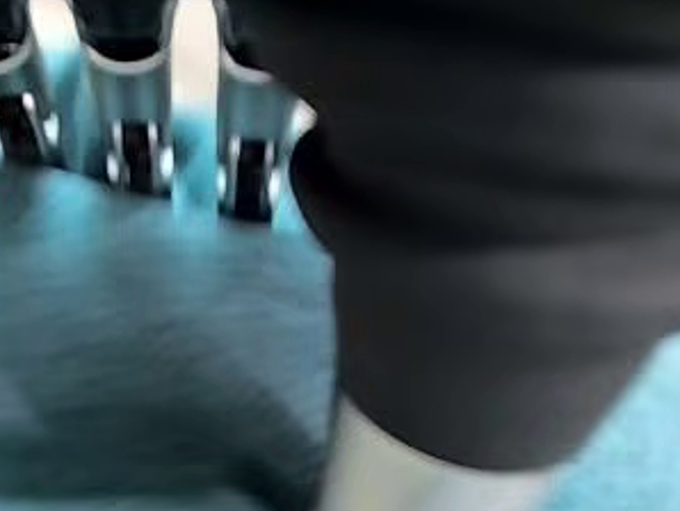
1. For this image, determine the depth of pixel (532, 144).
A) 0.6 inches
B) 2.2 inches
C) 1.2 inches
B
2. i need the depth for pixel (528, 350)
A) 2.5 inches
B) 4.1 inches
A
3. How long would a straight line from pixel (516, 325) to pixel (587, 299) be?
0.2 inches.
